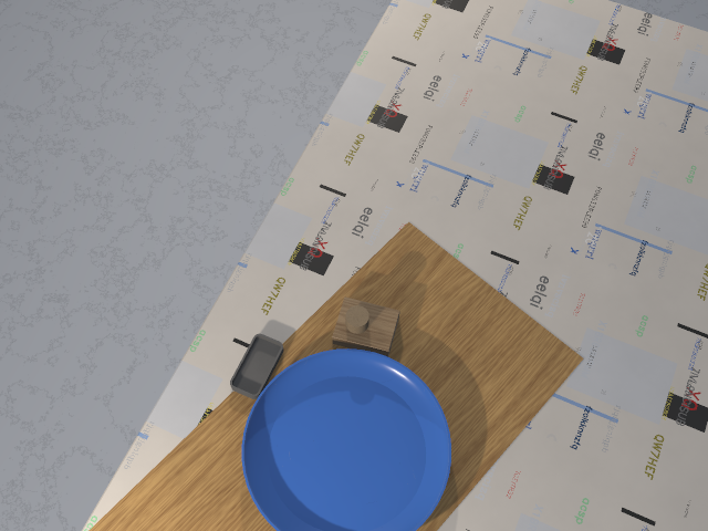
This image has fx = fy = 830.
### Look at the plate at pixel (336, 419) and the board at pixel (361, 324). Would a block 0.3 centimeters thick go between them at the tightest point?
Yes

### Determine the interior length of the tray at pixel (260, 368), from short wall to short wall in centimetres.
6.3

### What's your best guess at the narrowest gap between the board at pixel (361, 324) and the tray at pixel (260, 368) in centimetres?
5.4

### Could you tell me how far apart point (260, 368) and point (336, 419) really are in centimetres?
10.0

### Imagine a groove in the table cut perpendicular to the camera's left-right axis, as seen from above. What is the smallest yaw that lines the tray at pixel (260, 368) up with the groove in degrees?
24

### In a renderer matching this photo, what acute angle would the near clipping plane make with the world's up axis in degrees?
63

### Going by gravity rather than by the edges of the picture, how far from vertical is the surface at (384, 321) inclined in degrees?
90

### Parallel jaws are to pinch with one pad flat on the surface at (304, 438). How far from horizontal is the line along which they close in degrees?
90

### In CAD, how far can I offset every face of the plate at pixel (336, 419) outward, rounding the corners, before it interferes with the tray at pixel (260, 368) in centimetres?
0.7

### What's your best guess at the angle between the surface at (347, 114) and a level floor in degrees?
0

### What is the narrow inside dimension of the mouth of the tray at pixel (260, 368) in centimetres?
3.0

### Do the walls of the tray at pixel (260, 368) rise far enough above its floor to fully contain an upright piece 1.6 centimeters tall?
No

